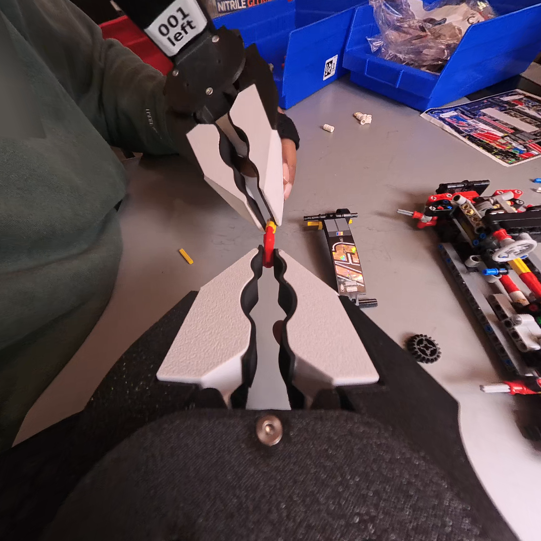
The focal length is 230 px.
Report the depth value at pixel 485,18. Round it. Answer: Approx. 0.37m.
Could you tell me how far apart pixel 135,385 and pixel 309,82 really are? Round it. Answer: Approx. 0.53m.
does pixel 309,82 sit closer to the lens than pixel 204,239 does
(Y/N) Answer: N.
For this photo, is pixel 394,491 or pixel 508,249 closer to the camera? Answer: Pixel 394,491.
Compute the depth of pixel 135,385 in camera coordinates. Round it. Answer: Approx. 0.06m.
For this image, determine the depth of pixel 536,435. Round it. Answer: Approx. 0.14m.
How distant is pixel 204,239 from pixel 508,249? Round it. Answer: Approx. 0.26m.
